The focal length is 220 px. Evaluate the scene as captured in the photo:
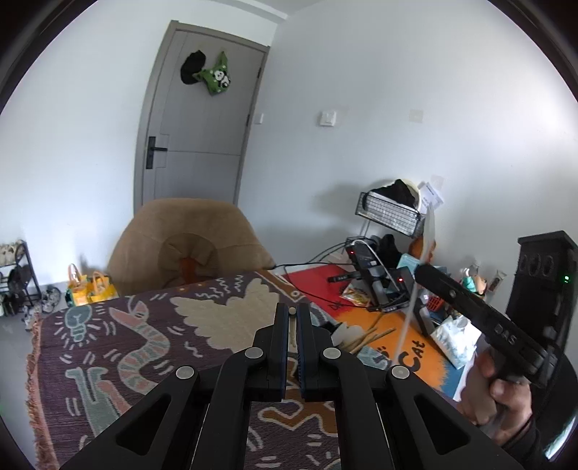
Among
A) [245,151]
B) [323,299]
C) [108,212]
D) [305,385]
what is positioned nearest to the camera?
[305,385]

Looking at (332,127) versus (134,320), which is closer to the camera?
(134,320)

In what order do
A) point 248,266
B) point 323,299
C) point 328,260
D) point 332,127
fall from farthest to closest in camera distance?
point 332,127
point 328,260
point 248,266
point 323,299

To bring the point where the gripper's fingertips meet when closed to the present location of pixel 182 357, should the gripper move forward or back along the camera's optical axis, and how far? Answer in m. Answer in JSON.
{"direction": "forward", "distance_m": 0.205}

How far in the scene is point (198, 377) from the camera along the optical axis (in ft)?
0.213

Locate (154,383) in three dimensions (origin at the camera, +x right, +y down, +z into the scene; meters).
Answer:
(-0.223, 0.216, 0.266)

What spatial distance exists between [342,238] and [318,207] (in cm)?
22.3

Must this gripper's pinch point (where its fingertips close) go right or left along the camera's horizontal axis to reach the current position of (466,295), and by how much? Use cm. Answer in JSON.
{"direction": "right", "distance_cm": 13.5}

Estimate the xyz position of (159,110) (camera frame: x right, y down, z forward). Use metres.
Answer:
(-0.886, -0.948, 1.082)

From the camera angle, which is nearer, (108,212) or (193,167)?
(108,212)

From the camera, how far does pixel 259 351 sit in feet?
0.252

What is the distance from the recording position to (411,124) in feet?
2.325

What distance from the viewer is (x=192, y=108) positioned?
1.223 m

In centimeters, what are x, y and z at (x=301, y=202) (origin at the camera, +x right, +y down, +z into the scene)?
(6.1, -28.1, 126.0)

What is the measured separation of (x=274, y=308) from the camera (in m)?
0.526

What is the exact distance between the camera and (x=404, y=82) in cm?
66.9

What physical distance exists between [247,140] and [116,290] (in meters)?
1.489

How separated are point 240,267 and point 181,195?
114.0 centimetres

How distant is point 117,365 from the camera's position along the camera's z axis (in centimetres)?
26.2

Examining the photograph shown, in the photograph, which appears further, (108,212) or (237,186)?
(237,186)

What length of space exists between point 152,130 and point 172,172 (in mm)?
359

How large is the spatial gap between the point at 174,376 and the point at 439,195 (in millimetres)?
902

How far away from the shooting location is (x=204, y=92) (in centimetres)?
121.1

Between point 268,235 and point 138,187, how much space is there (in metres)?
1.020

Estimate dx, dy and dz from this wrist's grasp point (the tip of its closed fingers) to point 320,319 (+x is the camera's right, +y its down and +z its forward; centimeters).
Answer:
(7.1, 13.0, 38.7)

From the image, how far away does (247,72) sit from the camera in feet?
4.295

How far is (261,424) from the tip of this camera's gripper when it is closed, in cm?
26.3
